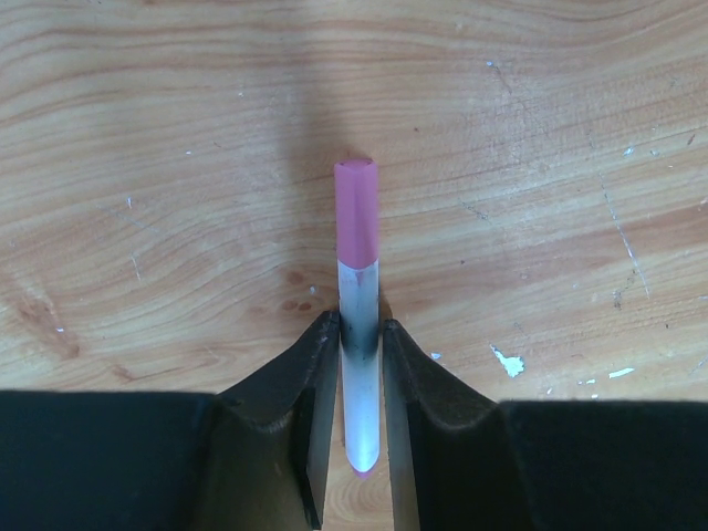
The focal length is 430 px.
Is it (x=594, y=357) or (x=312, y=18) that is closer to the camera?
(x=312, y=18)

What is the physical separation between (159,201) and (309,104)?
2.17 inches

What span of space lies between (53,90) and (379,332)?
121 mm

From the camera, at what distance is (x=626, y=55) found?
114 mm

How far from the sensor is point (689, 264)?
141 mm

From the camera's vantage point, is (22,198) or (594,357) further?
(594,357)

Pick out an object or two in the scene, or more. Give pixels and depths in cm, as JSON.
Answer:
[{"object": "white-barrelled marker", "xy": [361, 376], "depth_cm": 14.9}, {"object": "pink cap", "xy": [356, 212], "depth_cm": 12.6}]

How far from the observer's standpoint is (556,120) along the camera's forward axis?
0.399 feet

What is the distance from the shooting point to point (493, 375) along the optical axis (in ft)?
0.528

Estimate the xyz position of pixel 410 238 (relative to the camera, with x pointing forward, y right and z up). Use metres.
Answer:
(0.137, 0.016, 0.010)

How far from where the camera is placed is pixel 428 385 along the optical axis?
0.279 ft

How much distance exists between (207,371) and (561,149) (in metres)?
0.141

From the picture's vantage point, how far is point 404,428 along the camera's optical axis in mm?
68

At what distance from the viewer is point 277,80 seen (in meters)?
0.118

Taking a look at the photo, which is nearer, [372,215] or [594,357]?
[372,215]

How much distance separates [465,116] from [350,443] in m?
0.122

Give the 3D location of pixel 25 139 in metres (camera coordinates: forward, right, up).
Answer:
(0.125, -0.098, 0.038)

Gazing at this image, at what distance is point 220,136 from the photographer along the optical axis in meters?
0.124
